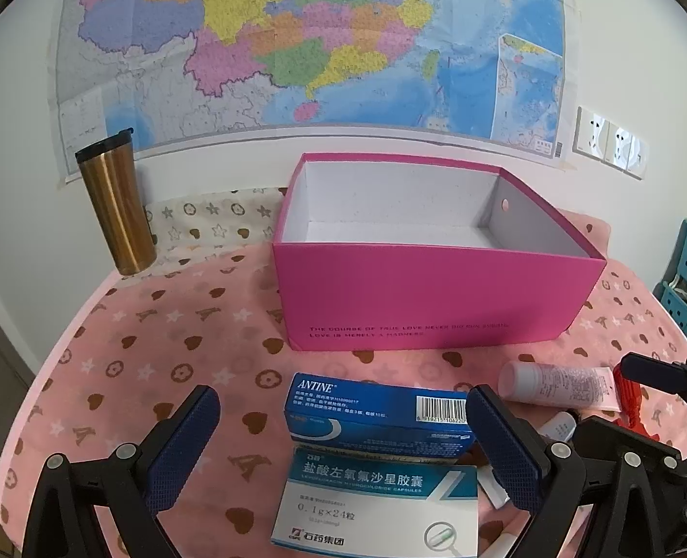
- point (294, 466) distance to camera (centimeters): 15.0
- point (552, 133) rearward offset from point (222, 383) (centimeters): 14.6
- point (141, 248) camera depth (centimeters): 35.0
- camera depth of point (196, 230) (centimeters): 41.9
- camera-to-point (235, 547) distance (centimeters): 11.3
